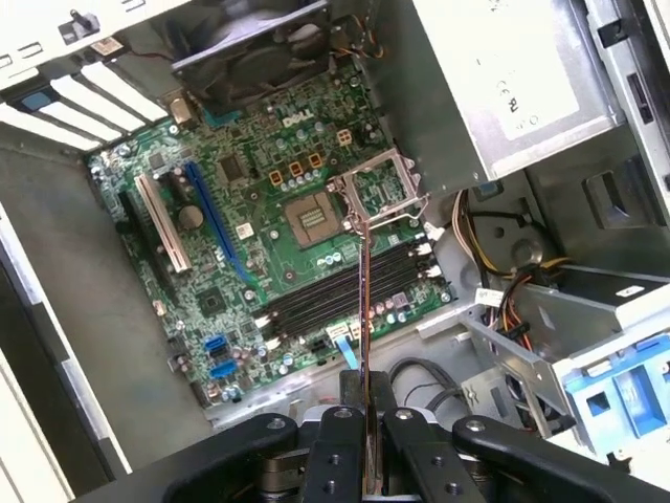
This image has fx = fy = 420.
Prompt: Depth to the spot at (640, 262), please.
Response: Along the camera's viewing axis, the spot at (640, 262) is 26.3 centimetres out.

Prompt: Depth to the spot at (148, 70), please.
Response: Along the camera's viewing axis, the spot at (148, 70) is 26.7 centimetres out.

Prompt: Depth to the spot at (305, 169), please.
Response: Along the camera's viewing axis, the spot at (305, 169) is 35.7 centimetres out.

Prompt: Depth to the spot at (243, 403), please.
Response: Along the camera's viewing axis, the spot at (243, 403) is 37.6 centimetres out.

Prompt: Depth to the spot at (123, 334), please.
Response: Along the camera's viewing axis, the spot at (123, 334) is 30.4 centimetres out.

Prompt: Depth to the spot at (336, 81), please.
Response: Along the camera's viewing axis, the spot at (336, 81) is 34.7 centimetres out.

